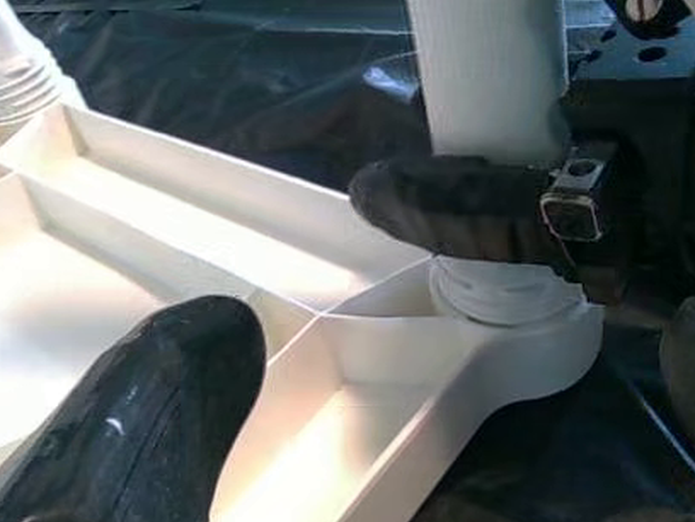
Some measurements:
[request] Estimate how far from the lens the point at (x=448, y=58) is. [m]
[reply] 0.155 m.
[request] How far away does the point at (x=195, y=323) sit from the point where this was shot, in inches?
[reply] 3.4 in.
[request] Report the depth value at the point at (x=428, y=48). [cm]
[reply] 15.8 cm.
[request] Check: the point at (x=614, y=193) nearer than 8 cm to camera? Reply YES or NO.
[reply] NO.
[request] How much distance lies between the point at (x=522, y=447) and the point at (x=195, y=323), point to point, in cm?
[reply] 12.6 cm.
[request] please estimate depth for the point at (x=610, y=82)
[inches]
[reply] 5.1 in.
